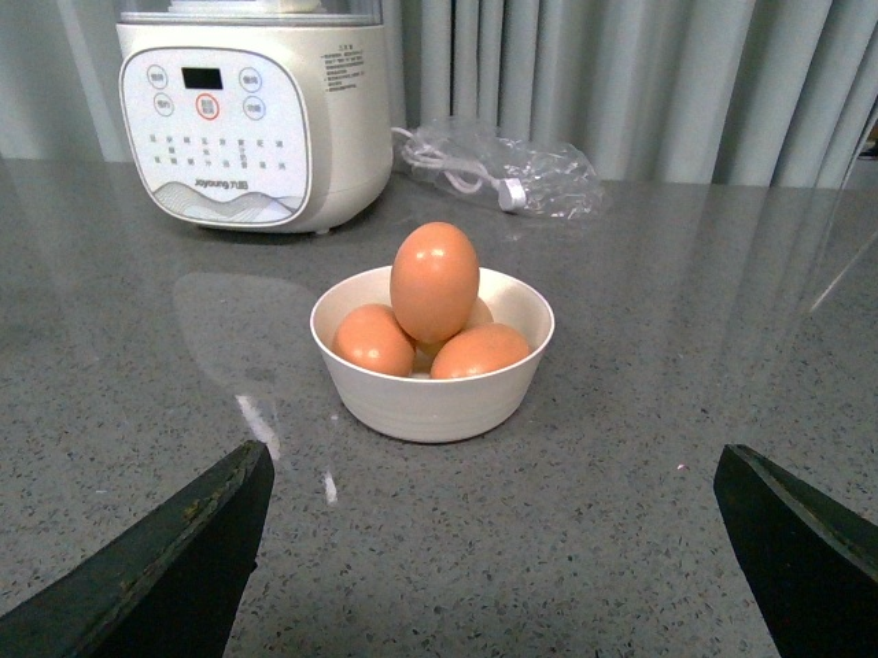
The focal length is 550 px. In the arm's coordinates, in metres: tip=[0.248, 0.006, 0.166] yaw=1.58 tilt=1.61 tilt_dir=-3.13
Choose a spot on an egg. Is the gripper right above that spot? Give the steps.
Egg: pixel (434, 281)
Where the gripper would land: below the picture
Offset right in the picture ≈ -0.012 m
Offset up in the picture ≈ 0.156 m
Picture right, in the arm's axes = (cos(yaw), sin(yaw)) = (cos(1.58), sin(1.58)) = (-0.009, 1.000)
Picture up, in the arm's axes = (-sin(yaw), cos(yaw)) = (-1.000, -0.009)
Move = offset right × picture right + offset up × picture up = -0.012 × (-0.009, 1.000) + 0.156 × (-1.000, -0.009) = (-0.156, -0.013) m
Target = tip + move = (0.248, 0.006) + (-0.156, -0.013) = (0.092, -0.007) m
Distance to move = √((-0.156)² + (-0.013)²) = 0.157 m
Lined up (within 0.02 m)? 0.157 ≥ 0.02, so no
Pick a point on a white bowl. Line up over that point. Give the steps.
White bowl: pixel (431, 396)
Where the gripper would land: below the picture
Offset right in the picture ≈ -0.014 m
Offset up in the picture ≈ 0.113 m
Picture right, in the arm's axes = (cos(yaw), sin(yaw)) = (cos(1.58), sin(1.58)) = (-0.009, 1.000)
Picture up, in the arm's axes = (-sin(yaw), cos(yaw)) = (-1.000, -0.009)
Move = offset right × picture right + offset up × picture up = -0.014 × (-0.009, 1.000) + 0.113 × (-1.000, -0.009) = (-0.113, -0.015) m
Target = tip + move = (0.248, 0.006) + (-0.113, -0.015) = (0.135, -0.009) m
Distance to move = √((-0.113)² + (-0.015)²) = 0.114 m
Lined up to begin with (within 0.02 m)? 0.114 ≥ 0.02, so no
